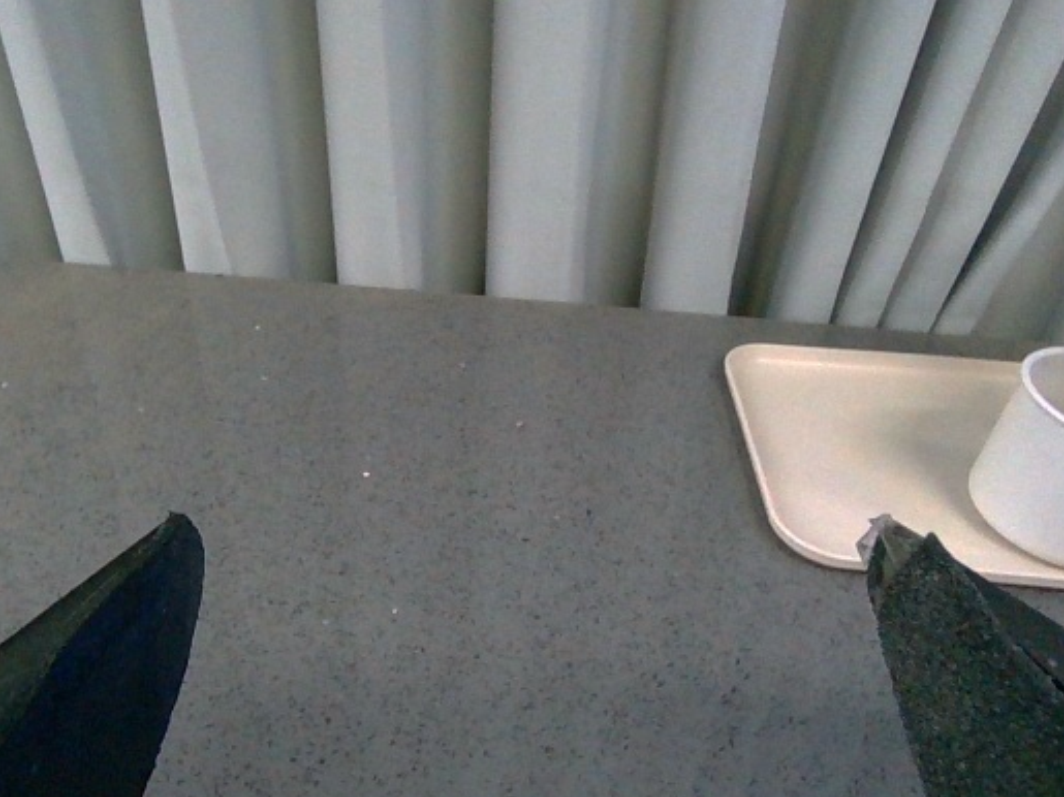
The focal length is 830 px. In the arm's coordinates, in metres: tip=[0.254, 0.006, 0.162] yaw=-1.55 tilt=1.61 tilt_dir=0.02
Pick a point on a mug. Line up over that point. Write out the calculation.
Mug: at (1056, 465)
Going straight down, the gripper lands: below the picture
Gap right in the picture ≈ 0.294 m
Gap up in the picture ≈ 0.256 m
Picture right, in the arm's axes = (cos(yaw), sin(yaw)) = (cos(-1.55), sin(-1.55)) = (0.021, -1.000)
Picture up, in the arm's axes = (-sin(yaw), cos(yaw)) = (1.000, 0.021)
Move = gap right × picture right + gap up × picture up = 0.294 × (0.021, -1.000) + 0.256 × (1.000, 0.021) = (0.262, -0.289) m
New position = tip + move = (0.254, 0.006) + (0.262, -0.289) = (0.516, -0.283) m
Distance to move = √(0.262² + (-0.289)²) = 0.390 m
Lined up before the move (within 0.02 m)? 0.390 ≥ 0.02, so no
